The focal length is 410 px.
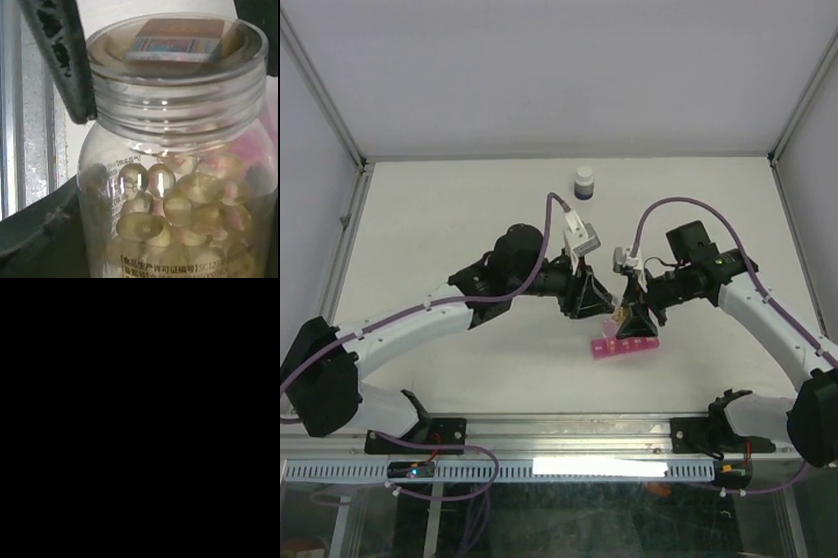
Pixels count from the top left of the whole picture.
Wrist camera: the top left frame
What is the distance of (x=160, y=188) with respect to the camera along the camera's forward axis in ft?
0.27

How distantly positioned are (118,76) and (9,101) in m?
0.30

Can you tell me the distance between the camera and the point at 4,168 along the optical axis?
350 millimetres

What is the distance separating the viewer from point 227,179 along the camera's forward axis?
84 mm

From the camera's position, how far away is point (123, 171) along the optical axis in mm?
85

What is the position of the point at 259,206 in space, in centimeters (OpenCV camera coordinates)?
(2.8, 1.5, 9.1)

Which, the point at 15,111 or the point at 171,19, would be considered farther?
the point at 15,111

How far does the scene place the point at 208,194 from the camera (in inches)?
3.29

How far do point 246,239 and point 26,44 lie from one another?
303mm

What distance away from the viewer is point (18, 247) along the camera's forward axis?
0.08 metres

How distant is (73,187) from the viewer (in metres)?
0.12

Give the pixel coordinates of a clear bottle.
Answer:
(176, 103)

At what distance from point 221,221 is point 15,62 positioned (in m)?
0.30

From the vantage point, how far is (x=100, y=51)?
0.273 ft

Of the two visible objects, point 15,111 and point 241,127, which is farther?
point 15,111

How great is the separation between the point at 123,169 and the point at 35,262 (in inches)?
0.94

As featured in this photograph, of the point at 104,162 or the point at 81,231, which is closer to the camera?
the point at 104,162

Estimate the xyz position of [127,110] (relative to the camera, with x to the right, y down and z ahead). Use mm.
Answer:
(-2, -5, 77)
